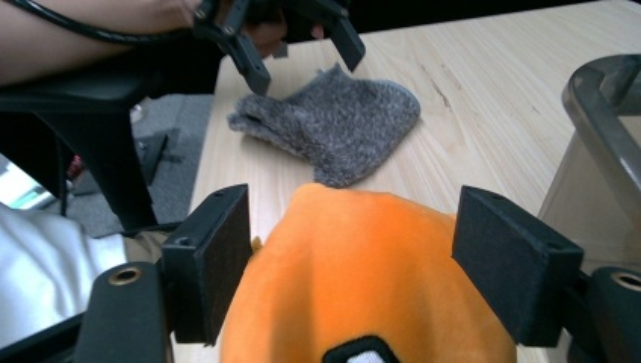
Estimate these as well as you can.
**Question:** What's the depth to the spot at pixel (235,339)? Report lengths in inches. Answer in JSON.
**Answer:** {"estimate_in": 5.0}

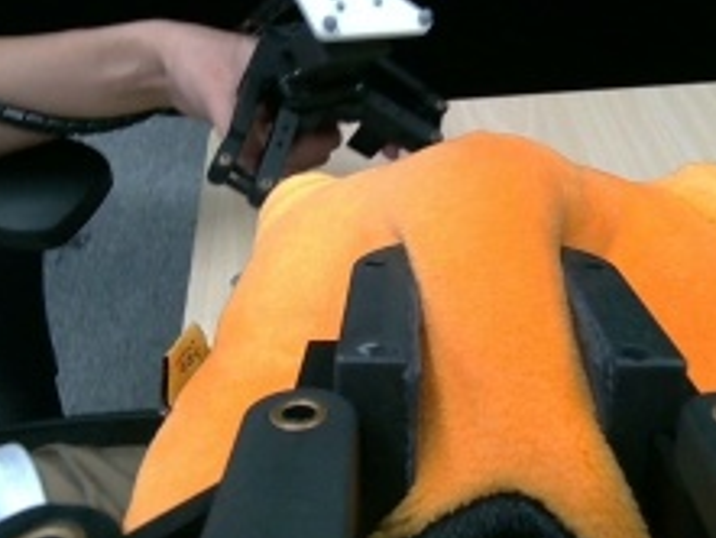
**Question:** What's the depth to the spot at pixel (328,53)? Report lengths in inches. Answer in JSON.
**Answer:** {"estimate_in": 13.4}

